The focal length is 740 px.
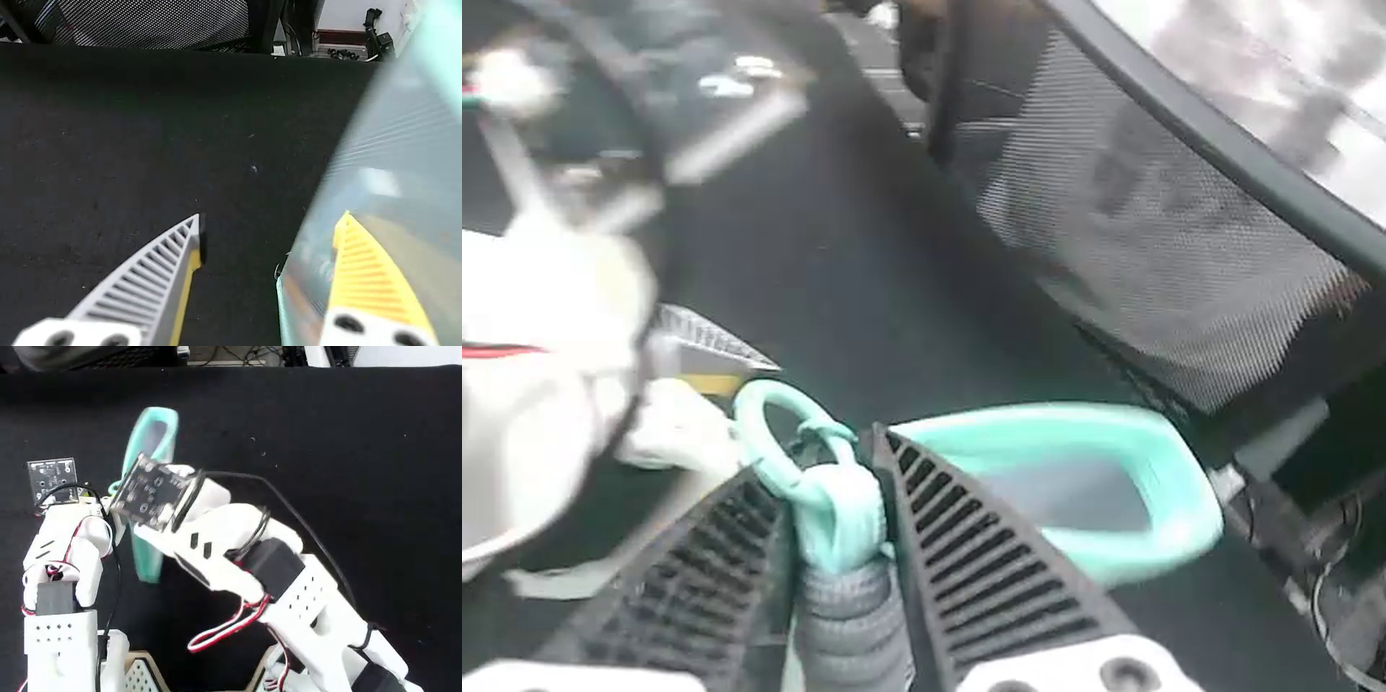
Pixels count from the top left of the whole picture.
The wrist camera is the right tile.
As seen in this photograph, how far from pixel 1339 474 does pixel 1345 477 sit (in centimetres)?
1.0

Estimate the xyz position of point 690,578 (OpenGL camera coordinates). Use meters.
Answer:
(-0.029, -0.029, -0.093)

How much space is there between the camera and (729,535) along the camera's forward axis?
100 mm

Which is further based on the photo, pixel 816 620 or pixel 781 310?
pixel 781 310

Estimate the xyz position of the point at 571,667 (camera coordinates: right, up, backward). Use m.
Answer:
(-0.035, -0.032, -0.074)

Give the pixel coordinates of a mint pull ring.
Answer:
[775,422]

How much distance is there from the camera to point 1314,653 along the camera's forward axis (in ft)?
1.520

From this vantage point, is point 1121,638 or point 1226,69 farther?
point 1226,69

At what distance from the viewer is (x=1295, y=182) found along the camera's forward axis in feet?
1.415

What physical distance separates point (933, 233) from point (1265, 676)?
353 mm

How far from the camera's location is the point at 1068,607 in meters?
0.088

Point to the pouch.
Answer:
(1075, 478)

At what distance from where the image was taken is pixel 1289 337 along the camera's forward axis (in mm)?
531

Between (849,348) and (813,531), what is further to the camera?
(849,348)

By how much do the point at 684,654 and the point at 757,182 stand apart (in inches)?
18.03

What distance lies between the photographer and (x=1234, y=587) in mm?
468

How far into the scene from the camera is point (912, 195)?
22.56 inches

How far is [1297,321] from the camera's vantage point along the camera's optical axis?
52.4 centimetres
